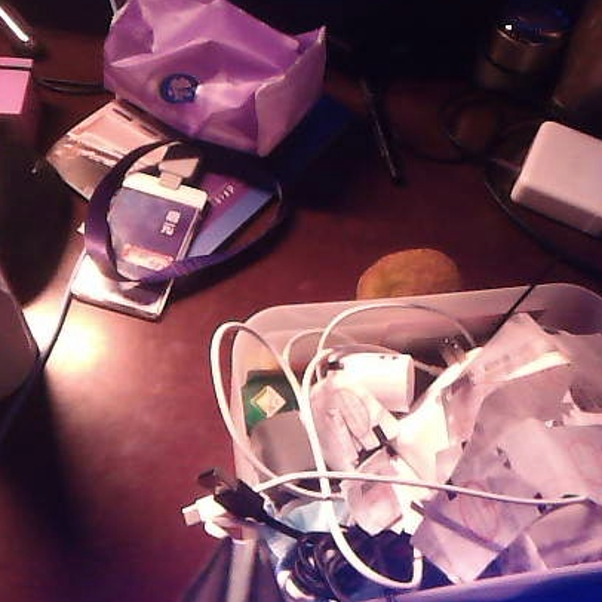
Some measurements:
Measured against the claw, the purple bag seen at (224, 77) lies left.
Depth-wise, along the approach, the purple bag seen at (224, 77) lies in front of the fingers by 0.409 m.
